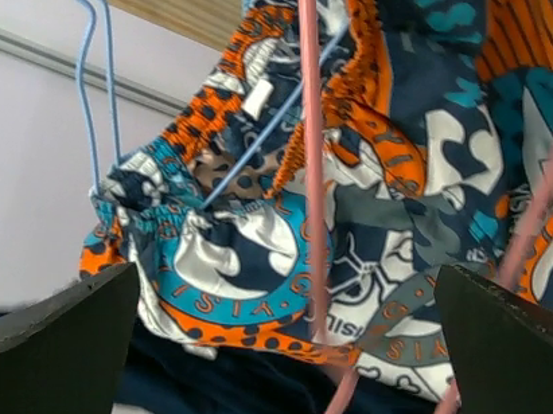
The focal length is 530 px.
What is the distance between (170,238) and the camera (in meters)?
0.336

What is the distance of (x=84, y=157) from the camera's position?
36.00 inches

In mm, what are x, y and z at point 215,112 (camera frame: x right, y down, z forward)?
(-37, -59, 327)

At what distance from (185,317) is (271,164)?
4.46 inches

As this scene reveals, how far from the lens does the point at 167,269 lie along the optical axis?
0.340 metres

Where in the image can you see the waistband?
(372,75)

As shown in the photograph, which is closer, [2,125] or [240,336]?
[240,336]

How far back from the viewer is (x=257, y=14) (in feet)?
1.012

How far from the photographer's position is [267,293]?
1.130 feet

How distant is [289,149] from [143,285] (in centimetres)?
12.5

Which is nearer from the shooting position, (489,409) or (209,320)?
(489,409)

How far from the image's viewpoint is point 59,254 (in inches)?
33.90

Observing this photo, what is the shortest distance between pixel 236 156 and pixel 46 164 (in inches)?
25.42

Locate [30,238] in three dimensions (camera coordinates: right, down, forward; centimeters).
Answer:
(-38.6, 4.9, 84.2)

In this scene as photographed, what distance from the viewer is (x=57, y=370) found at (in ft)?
0.320

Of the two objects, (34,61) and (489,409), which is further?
(34,61)

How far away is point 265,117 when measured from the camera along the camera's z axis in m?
0.328

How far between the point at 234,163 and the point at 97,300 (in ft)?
0.744
